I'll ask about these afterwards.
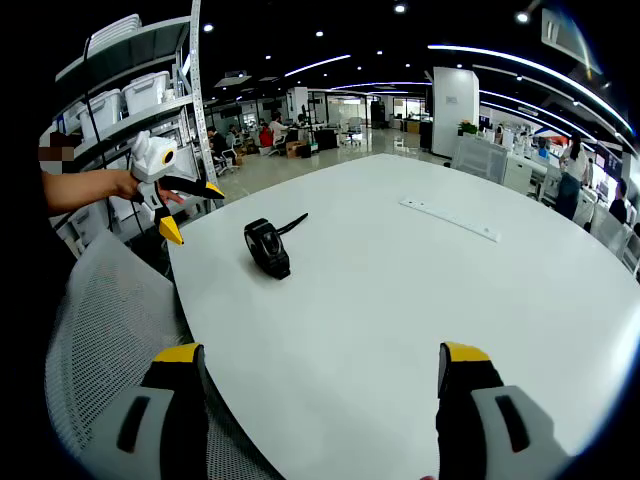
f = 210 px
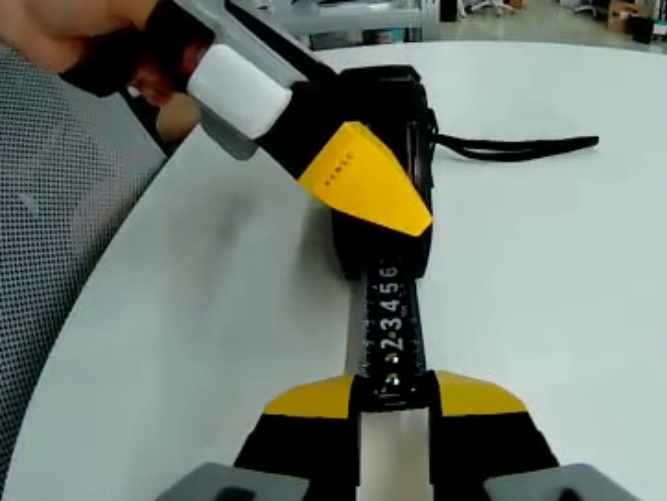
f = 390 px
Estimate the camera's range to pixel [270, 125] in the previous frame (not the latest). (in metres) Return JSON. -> {"estimate_m": 4.322}
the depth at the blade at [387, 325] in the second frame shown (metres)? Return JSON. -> {"estimate_m": 0.140}
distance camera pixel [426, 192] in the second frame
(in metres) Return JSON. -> {"estimate_m": 0.158}
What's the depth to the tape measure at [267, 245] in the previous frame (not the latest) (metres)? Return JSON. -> {"estimate_m": 0.334}
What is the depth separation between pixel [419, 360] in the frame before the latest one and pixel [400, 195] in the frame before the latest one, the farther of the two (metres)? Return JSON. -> {"estimate_m": 0.399}
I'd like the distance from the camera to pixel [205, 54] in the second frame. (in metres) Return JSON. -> {"estimate_m": 0.120}
